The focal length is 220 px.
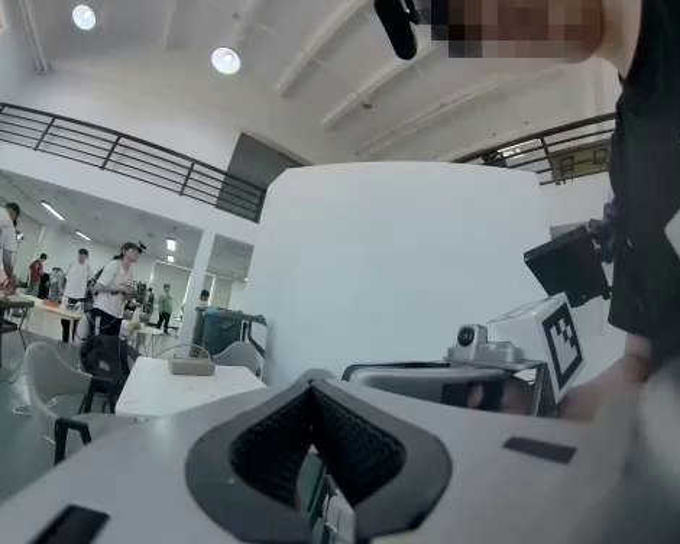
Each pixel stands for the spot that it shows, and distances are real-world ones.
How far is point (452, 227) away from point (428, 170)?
0.504 metres

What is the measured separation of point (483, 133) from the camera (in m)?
4.310

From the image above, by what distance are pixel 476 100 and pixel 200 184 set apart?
587.3 centimetres

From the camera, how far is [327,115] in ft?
15.410

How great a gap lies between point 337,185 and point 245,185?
2.748 m

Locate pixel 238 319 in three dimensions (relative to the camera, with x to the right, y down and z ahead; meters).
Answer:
(-1.065, 0.507, 2.114)

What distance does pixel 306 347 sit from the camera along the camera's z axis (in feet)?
6.553

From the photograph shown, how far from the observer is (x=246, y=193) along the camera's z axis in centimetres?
397.6

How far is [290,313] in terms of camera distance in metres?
2.349

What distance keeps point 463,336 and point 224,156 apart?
4947mm

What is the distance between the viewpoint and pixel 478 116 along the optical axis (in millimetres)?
3957

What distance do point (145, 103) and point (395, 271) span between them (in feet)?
17.177

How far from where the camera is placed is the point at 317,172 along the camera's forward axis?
2742 millimetres

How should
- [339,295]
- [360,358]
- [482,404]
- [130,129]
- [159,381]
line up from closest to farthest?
[482,404] → [159,381] → [360,358] → [339,295] → [130,129]

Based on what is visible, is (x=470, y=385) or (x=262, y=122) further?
(x=262, y=122)

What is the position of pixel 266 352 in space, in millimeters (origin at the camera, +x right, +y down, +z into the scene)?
(-885, 1010, 2516)

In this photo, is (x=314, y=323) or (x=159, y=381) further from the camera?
(x=314, y=323)

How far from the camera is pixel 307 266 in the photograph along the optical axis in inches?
92.17

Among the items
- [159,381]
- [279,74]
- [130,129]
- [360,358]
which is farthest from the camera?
[279,74]

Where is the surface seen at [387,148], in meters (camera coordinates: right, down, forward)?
(1.331, -3.278, 5.417)

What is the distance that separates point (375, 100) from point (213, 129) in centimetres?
359.2

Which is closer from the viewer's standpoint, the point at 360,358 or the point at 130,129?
the point at 360,358

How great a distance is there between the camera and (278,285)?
8.950 ft
